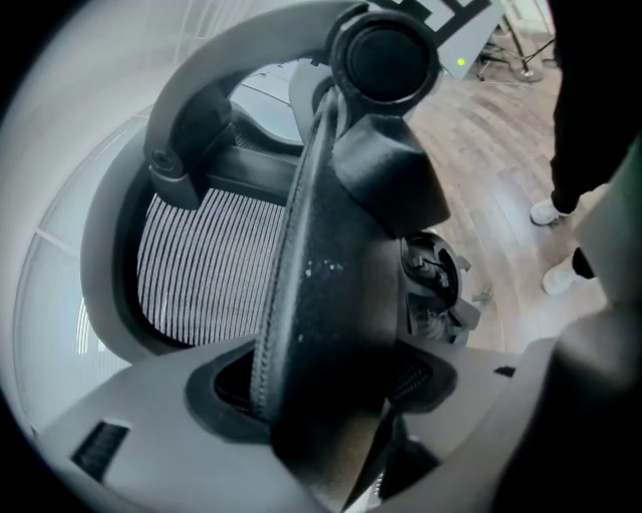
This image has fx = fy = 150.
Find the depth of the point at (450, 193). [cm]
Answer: 78.6cm
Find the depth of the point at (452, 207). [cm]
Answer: 76.5cm
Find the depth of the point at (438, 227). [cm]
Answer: 81.9cm
